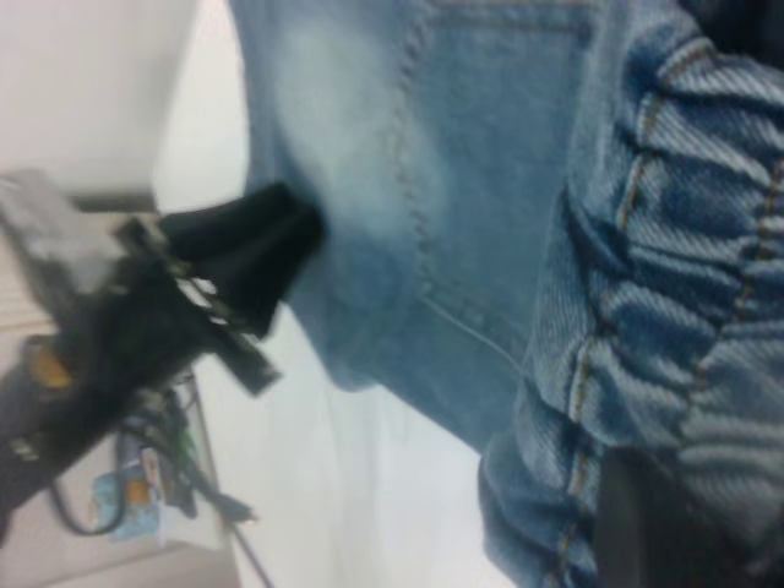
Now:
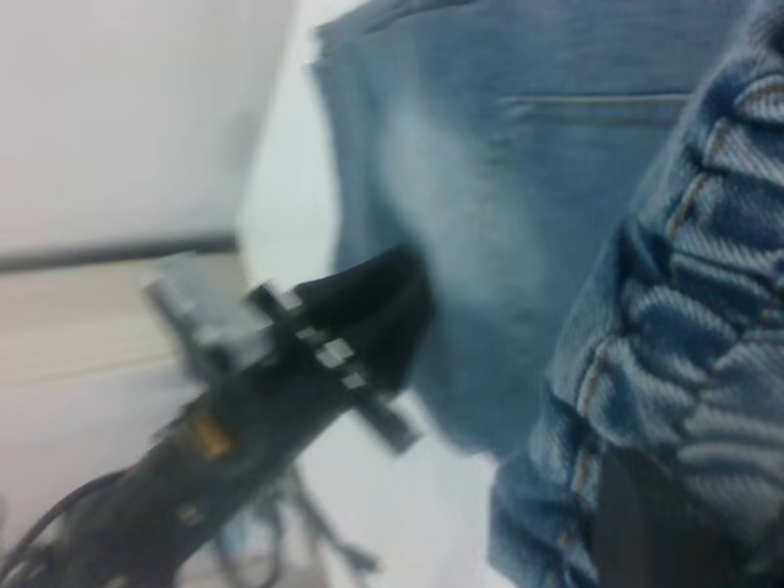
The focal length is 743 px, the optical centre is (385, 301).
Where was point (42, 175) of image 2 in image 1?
out of view
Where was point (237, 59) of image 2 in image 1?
out of view
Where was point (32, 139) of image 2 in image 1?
out of view
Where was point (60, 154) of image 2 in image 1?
out of view
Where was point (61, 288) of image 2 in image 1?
out of view
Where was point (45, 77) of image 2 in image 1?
out of view
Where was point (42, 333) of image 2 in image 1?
out of view
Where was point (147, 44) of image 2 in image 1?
out of view
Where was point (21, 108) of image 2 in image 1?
out of view
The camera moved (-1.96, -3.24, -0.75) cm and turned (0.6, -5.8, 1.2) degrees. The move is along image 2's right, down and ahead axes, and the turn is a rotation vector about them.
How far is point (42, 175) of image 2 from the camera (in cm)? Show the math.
In image 1: out of view, so can't triangulate
Depth by eye ≈ 81.0 cm
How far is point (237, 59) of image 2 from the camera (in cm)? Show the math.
In image 1: out of view, so can't triangulate
Depth by eye ≈ 71.6 cm
